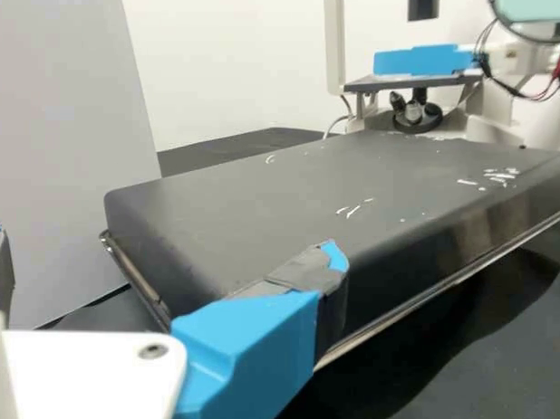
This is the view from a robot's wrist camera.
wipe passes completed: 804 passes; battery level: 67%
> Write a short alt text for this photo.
Robot gripper beside a scuffed black platform
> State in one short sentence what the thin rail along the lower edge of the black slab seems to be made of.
It seems to be made of shiny metal.
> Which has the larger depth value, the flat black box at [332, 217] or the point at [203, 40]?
the point at [203, 40]
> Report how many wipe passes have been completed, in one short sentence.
804 wipe passes have been completed.
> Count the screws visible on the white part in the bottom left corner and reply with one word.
One
